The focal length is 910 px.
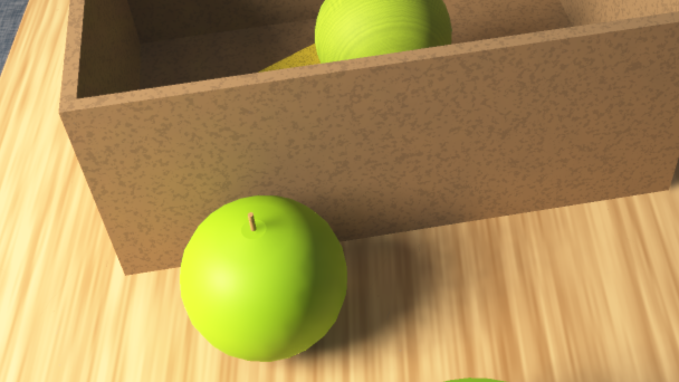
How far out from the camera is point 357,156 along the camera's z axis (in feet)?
1.45

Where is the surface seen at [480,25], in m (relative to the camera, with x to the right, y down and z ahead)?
(0.094, -0.110, 0.600)

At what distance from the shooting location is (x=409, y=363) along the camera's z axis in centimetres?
43.8

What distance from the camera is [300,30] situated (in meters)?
0.61

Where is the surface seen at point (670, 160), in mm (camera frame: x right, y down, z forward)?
(176, -16, 479)

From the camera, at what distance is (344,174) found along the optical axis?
451 mm

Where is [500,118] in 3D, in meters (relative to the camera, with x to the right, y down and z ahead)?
(0.078, -0.035, 0.438)

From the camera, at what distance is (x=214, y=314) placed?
0.40 meters

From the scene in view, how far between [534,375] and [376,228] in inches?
4.48

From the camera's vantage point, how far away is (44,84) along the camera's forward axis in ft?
1.95

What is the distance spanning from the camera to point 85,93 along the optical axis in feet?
1.38

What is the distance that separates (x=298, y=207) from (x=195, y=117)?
63 mm

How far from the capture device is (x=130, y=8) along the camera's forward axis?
589 mm

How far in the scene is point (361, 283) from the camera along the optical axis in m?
0.47

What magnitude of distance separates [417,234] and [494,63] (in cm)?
11.8
